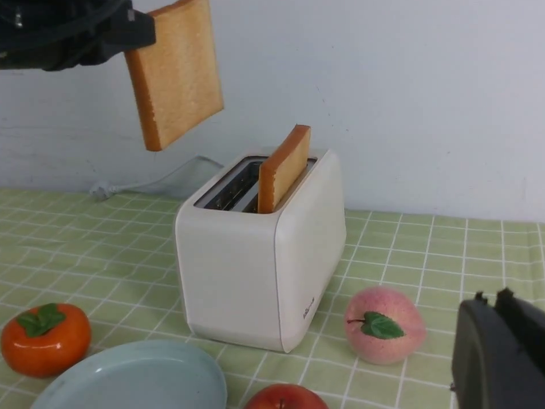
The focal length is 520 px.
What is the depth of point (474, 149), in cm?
75.3
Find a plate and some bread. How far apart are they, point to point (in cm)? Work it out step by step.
Plate: at (147, 373), depth ~ 54.2 cm
Bread: at (283, 167), depth ~ 49.8 cm
Offset across the image ~ 25.4 cm
Depth offset = 54.2 - 49.8 = 4.4 cm
Total distance = sqrt(offset across the image**2 + depth offset**2) = sqrt(25.4**2 + 4.4**2) = 25.8 cm
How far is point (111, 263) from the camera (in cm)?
76.0
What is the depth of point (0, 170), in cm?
110.5
